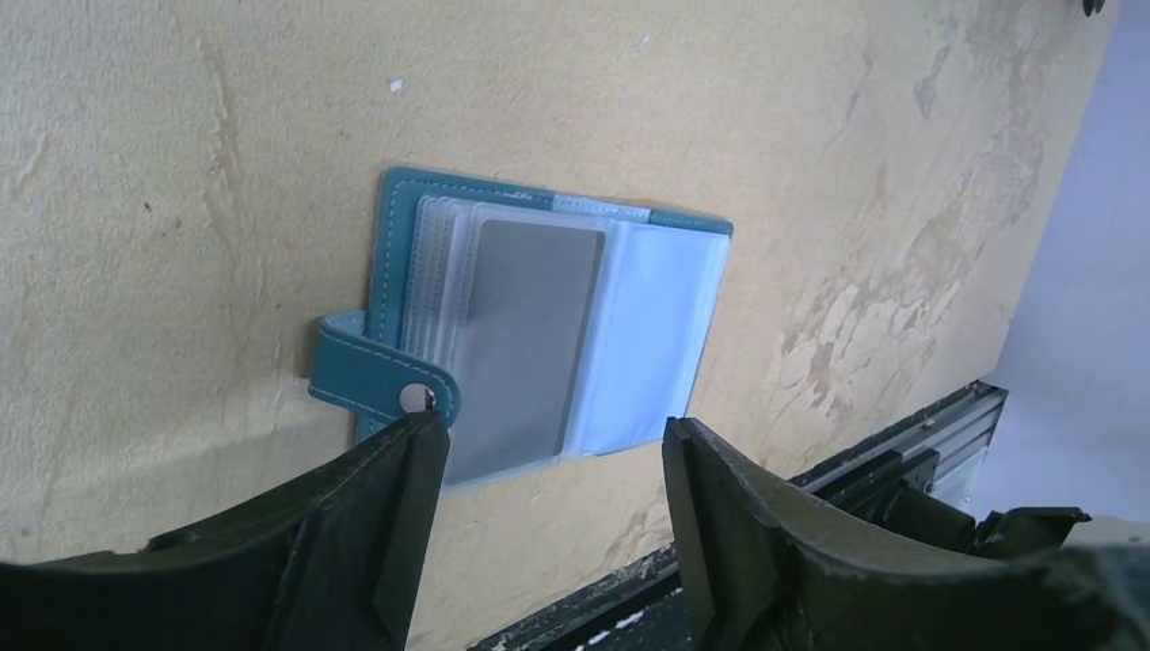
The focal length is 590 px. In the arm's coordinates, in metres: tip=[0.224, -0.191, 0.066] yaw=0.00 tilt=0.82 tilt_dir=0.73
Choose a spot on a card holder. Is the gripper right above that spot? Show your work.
Card holder: pixel (537, 315)
Where the gripper would land: (473, 372)
Gap right in the picture ≈ 0.025 m
Gap up in the picture ≈ 0.013 m
Picture right, in the arm's axes = (cos(yaw), sin(yaw)) = (cos(0.00), sin(0.00)) = (1.000, 0.000)
Picture up, in the arm's axes = (-sin(yaw), cos(yaw)) = (0.000, 1.000)
Move = gap right * picture right + gap up * picture up = 0.025 * (1.000, 0.000) + 0.013 * (0.000, 1.000) = (0.025, 0.013) m
New position = tip + move = (0.224, -0.191) + (0.025, 0.013) = (0.249, -0.178) m
Distance to move = sqrt(0.025^2 + 0.013^2) = 0.028 m
Lined up (within 0.02 m)? 0.028 >= 0.02, so no
